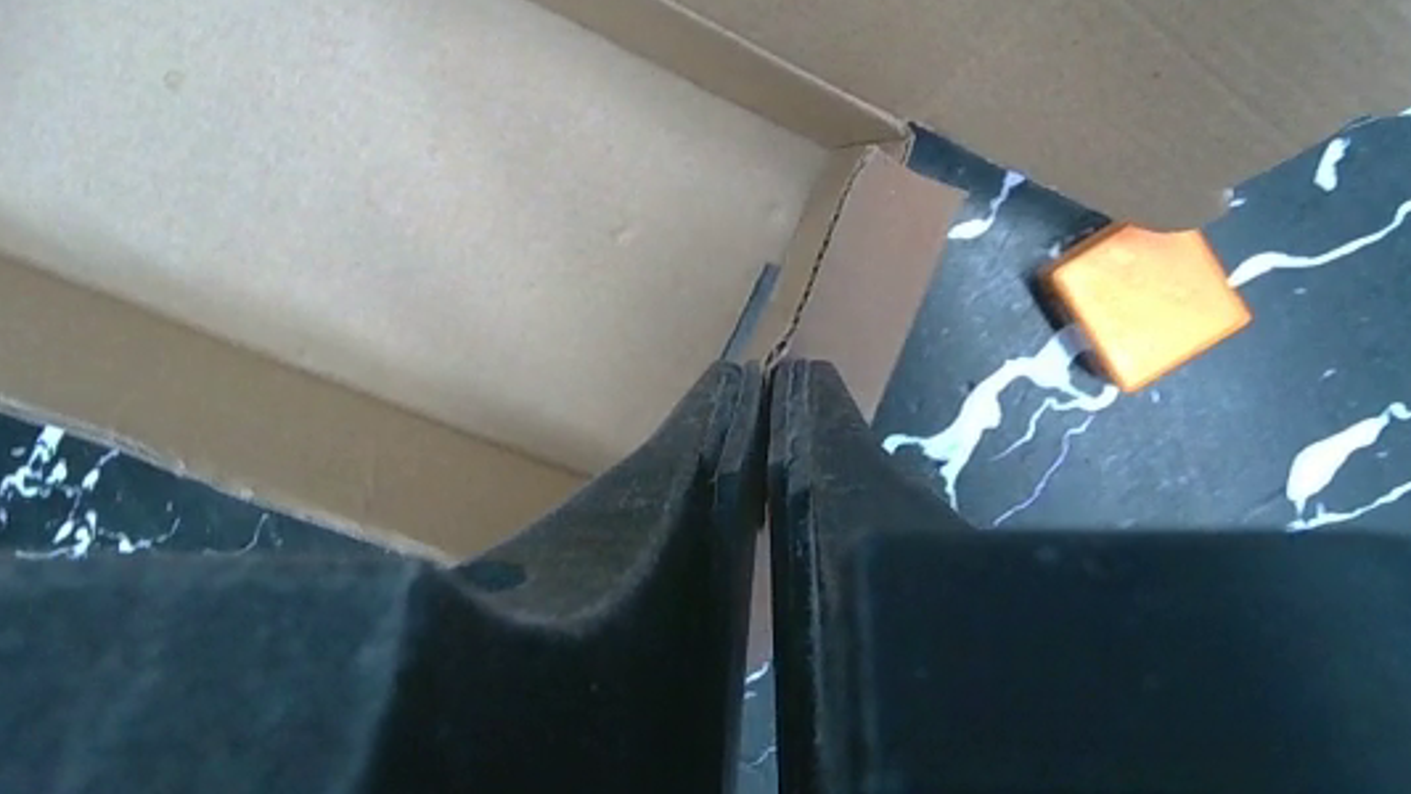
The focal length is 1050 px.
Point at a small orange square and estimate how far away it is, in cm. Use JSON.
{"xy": [1152, 300], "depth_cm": 20.1}
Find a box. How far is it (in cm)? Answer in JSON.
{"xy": [401, 160], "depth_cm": 23.1}
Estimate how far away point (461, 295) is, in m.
0.235
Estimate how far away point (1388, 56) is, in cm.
14.1
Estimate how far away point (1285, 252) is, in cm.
22.7
